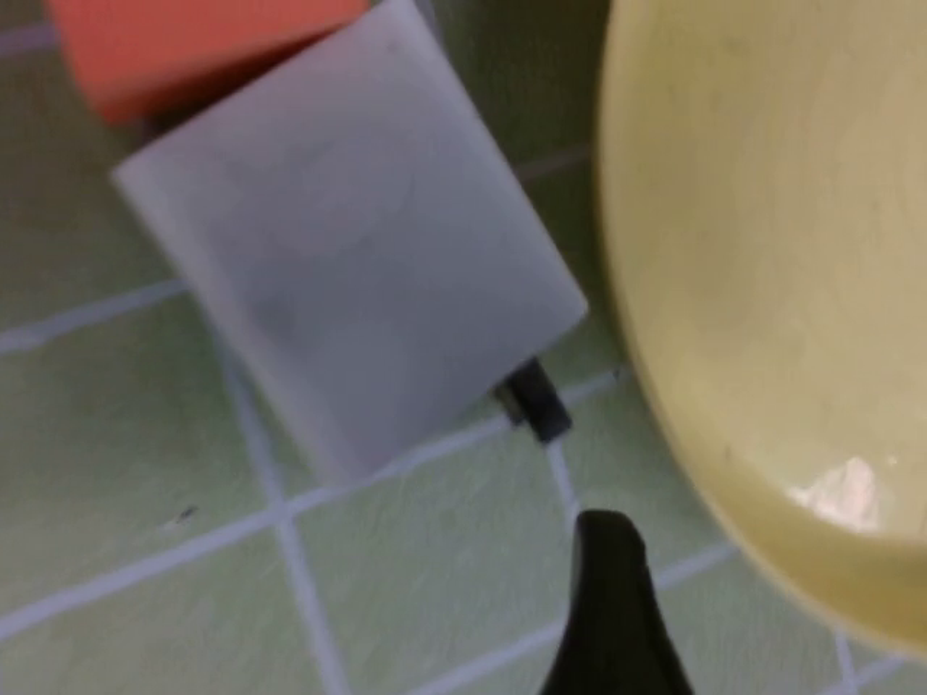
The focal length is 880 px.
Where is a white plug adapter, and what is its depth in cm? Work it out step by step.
Pixel: (346, 239)
Edge pixels: (258, 79), (462, 412)
Size in pixels = √((462 - 258)² + (412 - 79)²) = 391 px
Physical size ≈ 5.0 cm
Distance = focal length × physical size / size in pixels = 880 × 5.0 / 391 = 11.3 cm
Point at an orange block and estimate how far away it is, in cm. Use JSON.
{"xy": [187, 44], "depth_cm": 10.1}
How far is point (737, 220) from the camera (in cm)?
16.4
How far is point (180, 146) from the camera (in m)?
0.107
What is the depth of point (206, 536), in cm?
13.7
